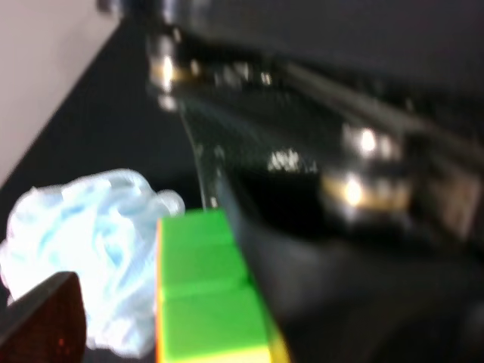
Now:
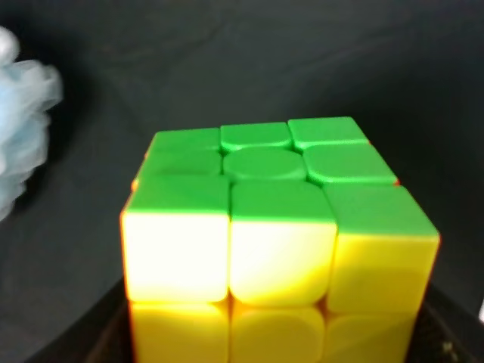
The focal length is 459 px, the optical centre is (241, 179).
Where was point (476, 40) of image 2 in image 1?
out of view
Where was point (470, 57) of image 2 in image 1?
out of view
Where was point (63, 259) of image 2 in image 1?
out of view
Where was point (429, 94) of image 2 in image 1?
out of view
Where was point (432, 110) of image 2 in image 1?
out of view
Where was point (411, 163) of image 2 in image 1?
out of view
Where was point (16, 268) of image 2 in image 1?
out of view
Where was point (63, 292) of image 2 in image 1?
out of view
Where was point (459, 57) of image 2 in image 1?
out of view
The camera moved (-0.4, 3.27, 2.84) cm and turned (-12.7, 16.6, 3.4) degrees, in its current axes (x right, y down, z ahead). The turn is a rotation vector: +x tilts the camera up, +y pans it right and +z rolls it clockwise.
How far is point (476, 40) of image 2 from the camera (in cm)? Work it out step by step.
Same point in image 1: out of view, so can't triangulate
Depth by eye ≈ 34.6 cm
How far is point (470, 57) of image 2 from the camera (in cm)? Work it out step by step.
Same point in image 1: out of view, so can't triangulate
Depth by eye ≈ 34.4 cm
